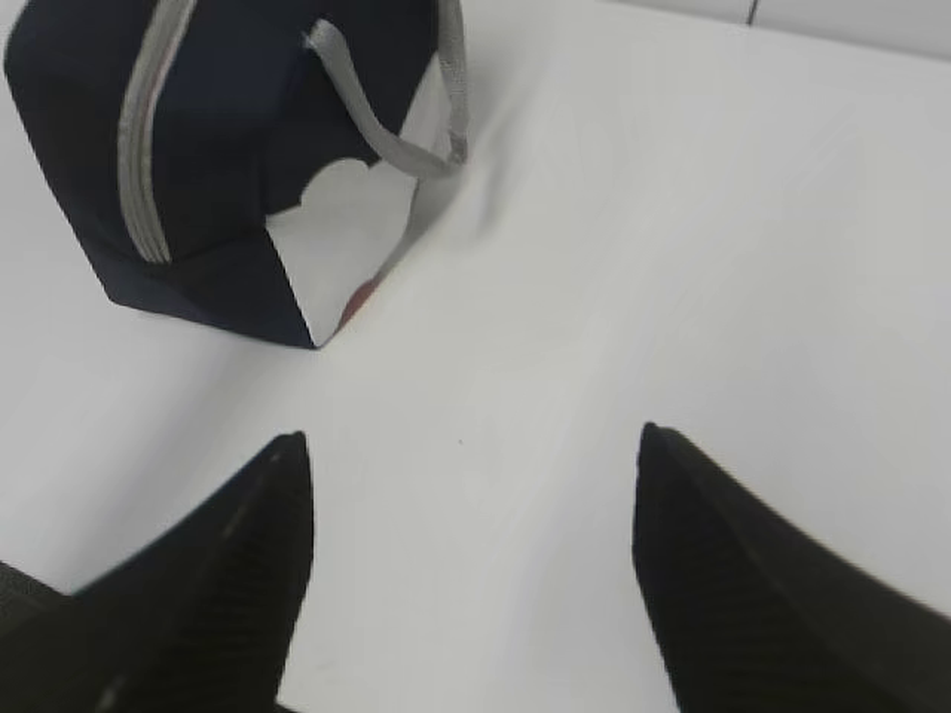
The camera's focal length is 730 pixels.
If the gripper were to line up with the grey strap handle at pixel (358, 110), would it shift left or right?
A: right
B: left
B
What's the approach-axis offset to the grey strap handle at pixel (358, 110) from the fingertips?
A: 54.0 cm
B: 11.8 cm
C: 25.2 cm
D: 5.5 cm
C
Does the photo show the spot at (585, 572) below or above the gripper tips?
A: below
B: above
A
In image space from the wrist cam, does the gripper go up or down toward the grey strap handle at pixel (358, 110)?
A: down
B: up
B
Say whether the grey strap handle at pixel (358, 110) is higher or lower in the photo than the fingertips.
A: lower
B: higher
B
